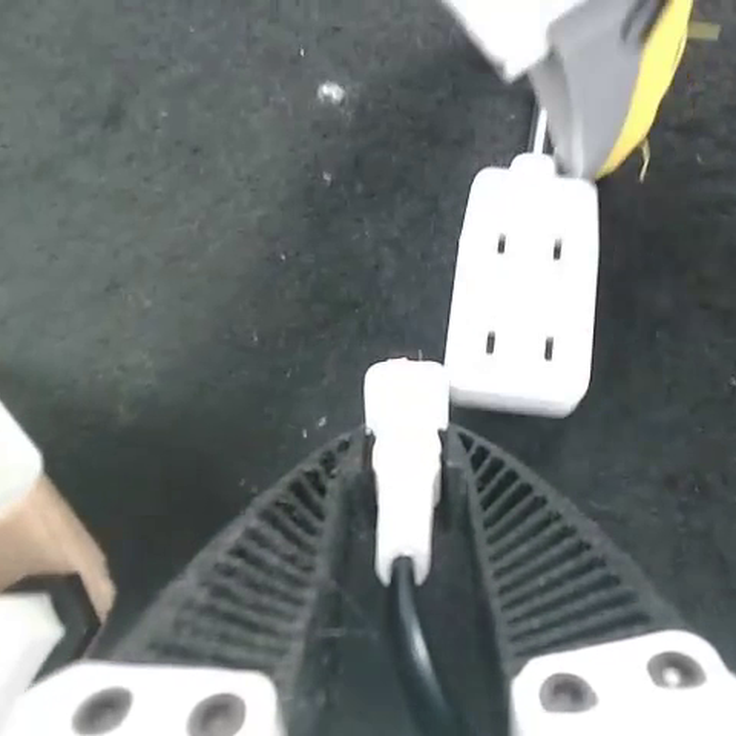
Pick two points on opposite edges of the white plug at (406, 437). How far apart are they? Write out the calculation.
Real size ≈ 3.4 cm
Opposite edges: (406, 359), (406, 557)
Size in the image = 557 - 359 = 198 px
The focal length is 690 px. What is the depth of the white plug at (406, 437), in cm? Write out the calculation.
Distance = focal length * real size / size in the image = 690 * 3.4 / 198 = 11.8 cm
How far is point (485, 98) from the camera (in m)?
0.173
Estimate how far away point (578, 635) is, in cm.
8.3
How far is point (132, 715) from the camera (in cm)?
7.0
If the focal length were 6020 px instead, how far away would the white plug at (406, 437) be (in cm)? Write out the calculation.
Distance = focal length * real size / size in the image = 6020 * 3.4 / 198 = 103.4 cm
